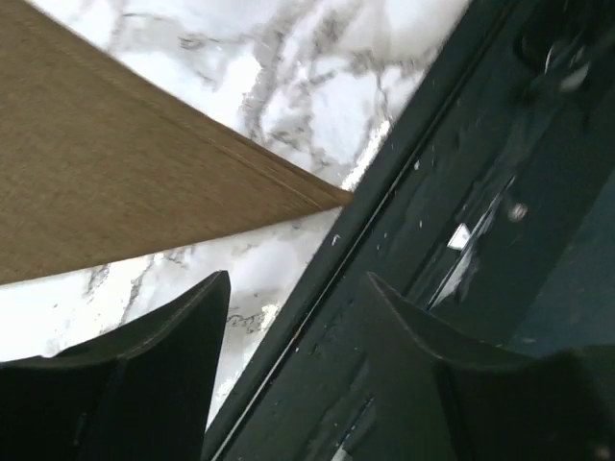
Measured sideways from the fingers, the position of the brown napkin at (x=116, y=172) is 10.0 centimetres left.
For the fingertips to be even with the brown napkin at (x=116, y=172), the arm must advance 7.8 centimetres.
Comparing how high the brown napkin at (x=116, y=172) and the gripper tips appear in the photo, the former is higher.
